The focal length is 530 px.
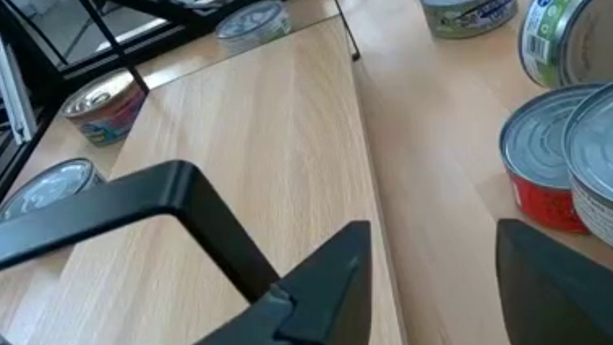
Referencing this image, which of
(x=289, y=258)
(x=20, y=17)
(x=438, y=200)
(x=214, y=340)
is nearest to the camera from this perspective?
(x=214, y=340)

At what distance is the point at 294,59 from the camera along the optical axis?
17.20 inches

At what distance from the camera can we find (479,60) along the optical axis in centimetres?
40.8

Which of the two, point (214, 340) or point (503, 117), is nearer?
point (214, 340)

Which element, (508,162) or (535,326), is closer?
(535,326)

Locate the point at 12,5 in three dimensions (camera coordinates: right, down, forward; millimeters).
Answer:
(-382, -220, 743)

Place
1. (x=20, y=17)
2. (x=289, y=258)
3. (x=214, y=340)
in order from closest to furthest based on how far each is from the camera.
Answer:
(x=214, y=340)
(x=289, y=258)
(x=20, y=17)

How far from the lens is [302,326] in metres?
0.065

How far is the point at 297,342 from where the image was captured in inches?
2.41

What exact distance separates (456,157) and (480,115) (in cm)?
4.4

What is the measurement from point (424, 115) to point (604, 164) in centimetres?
19.3

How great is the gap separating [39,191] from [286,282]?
1.415ft

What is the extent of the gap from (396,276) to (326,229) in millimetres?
51

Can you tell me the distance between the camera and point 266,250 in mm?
268

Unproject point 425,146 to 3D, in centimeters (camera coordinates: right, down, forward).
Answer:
(8.2, -1.8, 35.5)

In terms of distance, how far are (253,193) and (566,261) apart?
24.6cm

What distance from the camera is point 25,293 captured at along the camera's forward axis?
0.412 metres

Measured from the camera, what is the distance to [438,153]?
34.4 cm

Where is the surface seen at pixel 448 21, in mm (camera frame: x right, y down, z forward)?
(123, -131, 443)

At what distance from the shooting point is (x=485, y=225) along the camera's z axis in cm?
28.3

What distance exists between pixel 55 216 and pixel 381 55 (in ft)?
1.391

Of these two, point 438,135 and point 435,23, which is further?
point 435,23

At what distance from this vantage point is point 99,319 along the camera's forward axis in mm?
287
